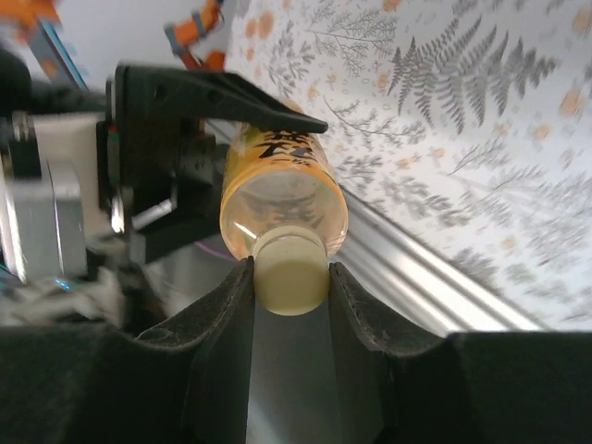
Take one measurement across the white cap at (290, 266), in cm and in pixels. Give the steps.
Physical size ~ 3.5 cm
Edges: (288, 225), (293, 314)
Size in the image = sqrt((293 - 288)**2 + (314 - 225)**2) = 89 px
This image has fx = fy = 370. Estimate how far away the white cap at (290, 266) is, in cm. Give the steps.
Depth = focal length * physical size / size in the image = 370 * 3.5 / 89 = 14.6 cm
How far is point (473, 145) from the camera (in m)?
0.334
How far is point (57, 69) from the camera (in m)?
0.566
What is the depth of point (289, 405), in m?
0.596
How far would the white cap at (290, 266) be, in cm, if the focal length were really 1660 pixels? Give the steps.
Depth = focal length * physical size / size in the image = 1660 * 3.5 / 89 = 65.3 cm
